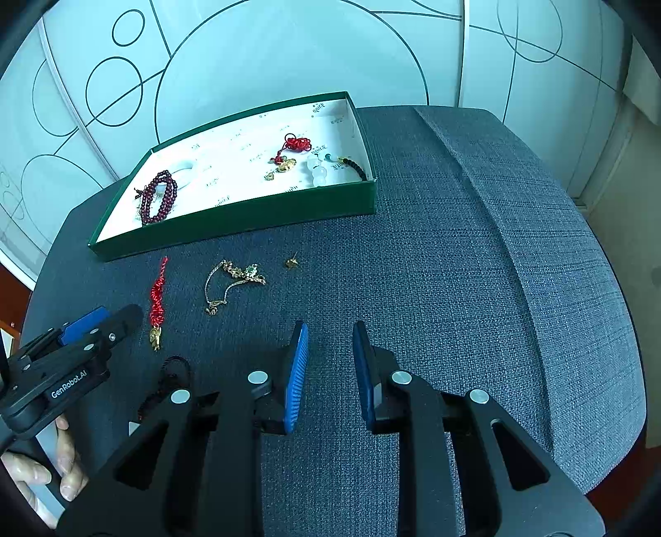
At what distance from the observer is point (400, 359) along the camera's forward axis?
0.139m

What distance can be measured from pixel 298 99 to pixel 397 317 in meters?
0.308

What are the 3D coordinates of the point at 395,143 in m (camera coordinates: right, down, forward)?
(0.074, -0.141, 0.258)

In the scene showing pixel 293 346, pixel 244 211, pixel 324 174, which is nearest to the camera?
pixel 293 346

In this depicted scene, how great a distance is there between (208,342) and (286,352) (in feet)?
0.323

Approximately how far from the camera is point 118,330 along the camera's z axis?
0.120 m

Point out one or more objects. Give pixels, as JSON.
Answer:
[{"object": "dark cord", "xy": [170, 380]}, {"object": "gold chain", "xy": [231, 281]}]

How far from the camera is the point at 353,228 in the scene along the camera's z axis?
196mm

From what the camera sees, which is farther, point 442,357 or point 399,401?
point 442,357

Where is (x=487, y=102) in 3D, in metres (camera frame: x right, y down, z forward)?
(0.305, -0.321, 0.345)

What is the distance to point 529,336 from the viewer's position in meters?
0.129

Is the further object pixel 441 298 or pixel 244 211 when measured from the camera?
pixel 244 211

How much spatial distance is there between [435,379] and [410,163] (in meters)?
0.203

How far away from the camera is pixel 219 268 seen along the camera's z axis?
194mm

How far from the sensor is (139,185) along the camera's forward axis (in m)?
0.293

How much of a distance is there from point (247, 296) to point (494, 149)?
31.7 cm

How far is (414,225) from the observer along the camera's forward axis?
19.1 centimetres

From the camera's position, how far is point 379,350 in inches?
3.70
